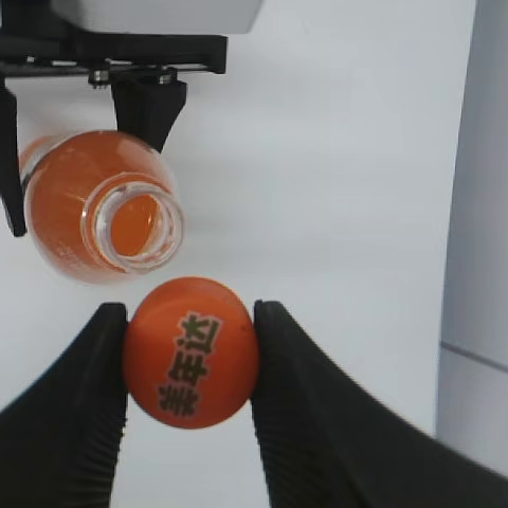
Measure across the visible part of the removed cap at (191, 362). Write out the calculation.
Physical span ~ 3.1 cm
Endpoints: (191, 276), (191, 429)
Apparent span = 429 - 276 = 153 px
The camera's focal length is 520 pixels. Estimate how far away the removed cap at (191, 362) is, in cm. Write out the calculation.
Depth = focal length * physical span / apparent span = 520 * 3.1 / 153 = 10.5 cm
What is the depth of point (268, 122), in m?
0.414
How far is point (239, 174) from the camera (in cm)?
41.2
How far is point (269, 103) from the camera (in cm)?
41.2
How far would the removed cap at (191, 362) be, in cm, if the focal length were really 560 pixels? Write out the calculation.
Depth = focal length * physical span / apparent span = 560 * 3.1 / 153 = 11.3 cm
